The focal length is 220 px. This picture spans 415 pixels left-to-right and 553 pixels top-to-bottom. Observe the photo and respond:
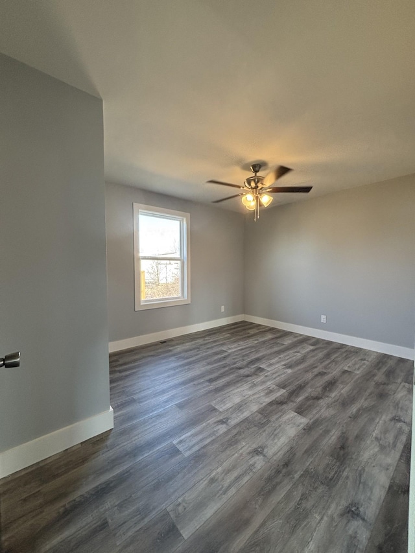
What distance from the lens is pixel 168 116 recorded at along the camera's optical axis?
183cm

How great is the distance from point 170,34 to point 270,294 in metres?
4.19

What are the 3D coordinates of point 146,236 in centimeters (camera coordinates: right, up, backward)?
(-102, 66, -368)

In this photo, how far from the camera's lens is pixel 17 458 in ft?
4.48

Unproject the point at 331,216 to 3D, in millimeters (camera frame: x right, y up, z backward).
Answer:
(2110, 1025, -3744)

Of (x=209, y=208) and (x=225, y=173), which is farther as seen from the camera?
(x=209, y=208)

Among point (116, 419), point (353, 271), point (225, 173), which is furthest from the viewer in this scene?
point (353, 271)

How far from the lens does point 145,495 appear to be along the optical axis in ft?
4.02

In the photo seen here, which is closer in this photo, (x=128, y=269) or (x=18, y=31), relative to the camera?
(x=18, y=31)

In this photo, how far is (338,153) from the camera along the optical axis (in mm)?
2418

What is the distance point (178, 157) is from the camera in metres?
2.51

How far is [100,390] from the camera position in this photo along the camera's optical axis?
1.68 m

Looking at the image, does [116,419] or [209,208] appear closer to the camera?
[116,419]

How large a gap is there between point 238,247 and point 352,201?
2290 mm

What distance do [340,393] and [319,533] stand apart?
142cm

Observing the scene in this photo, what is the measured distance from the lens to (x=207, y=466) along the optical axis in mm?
1406

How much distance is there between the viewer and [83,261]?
5.23 feet

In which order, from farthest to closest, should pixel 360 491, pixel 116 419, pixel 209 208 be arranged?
1. pixel 209 208
2. pixel 116 419
3. pixel 360 491

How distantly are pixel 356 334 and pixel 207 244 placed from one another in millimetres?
2999

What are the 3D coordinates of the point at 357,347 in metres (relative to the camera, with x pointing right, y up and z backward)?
(2.37, -1.11, -3.47)

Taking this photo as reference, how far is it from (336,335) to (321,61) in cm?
364

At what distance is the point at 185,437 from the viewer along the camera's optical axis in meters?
1.65

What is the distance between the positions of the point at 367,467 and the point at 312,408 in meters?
0.58
